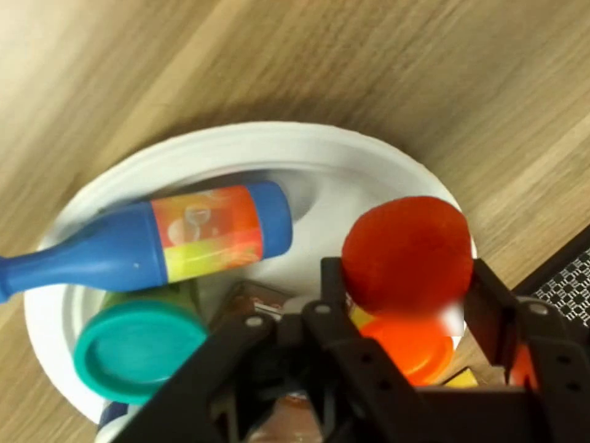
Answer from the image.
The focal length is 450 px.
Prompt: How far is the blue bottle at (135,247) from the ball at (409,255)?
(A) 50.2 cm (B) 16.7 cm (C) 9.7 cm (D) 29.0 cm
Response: C

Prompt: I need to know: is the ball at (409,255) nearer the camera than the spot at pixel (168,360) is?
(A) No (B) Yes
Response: B

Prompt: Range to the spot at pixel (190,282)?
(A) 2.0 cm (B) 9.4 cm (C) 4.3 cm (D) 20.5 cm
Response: D

